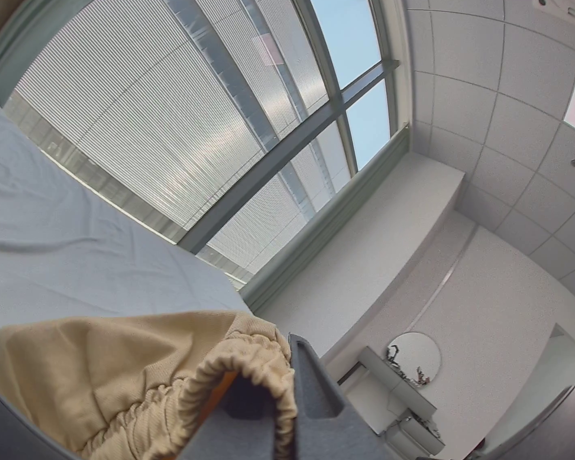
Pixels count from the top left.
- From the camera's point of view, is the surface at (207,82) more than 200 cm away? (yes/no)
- no
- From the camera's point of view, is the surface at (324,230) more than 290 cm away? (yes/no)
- no
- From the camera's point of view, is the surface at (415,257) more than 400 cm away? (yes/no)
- no
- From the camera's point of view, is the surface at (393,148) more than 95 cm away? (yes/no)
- yes
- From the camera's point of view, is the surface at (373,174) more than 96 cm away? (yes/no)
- yes
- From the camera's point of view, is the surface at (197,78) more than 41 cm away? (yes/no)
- yes
